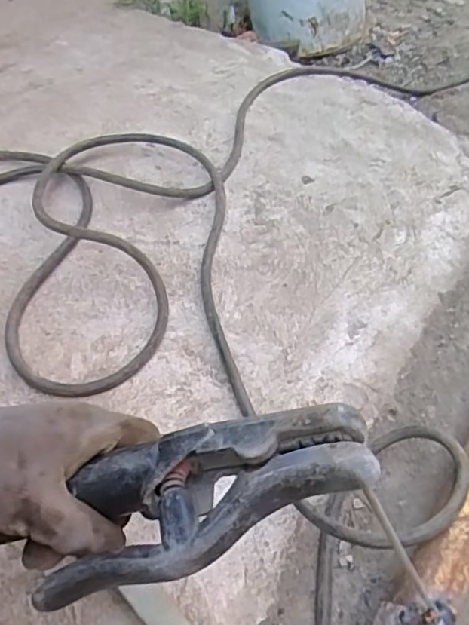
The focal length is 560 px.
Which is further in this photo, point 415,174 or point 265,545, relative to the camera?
point 415,174

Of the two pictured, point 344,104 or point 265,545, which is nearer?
point 265,545

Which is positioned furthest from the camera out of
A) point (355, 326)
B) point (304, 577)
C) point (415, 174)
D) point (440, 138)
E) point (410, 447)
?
point (440, 138)

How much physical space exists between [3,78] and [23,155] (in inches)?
9.71

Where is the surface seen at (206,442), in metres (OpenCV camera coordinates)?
(-0.015, 0.072, 0.322)

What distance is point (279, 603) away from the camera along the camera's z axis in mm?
529

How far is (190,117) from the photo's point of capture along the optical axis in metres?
0.92

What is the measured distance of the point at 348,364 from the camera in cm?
66.1

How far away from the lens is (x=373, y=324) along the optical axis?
0.70 meters

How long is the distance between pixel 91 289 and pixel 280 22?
2.927 feet

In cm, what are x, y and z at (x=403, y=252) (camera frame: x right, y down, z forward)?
(23.1, -8.3, 76.1)

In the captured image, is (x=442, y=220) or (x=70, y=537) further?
(x=442, y=220)

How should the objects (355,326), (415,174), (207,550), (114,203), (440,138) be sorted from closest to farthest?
(207,550) → (355,326) → (114,203) → (415,174) → (440,138)

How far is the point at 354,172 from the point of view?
0.85 meters

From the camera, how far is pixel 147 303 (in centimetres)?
67.1

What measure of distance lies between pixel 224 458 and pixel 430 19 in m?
1.54

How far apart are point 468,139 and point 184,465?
0.90m

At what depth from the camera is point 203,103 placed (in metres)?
0.95

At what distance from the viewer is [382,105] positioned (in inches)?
39.21

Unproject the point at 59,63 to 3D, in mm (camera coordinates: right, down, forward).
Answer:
(-312, -444, 981)

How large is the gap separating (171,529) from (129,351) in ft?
1.13

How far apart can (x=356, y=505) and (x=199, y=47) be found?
0.90 m

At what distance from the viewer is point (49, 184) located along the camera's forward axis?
0.77m
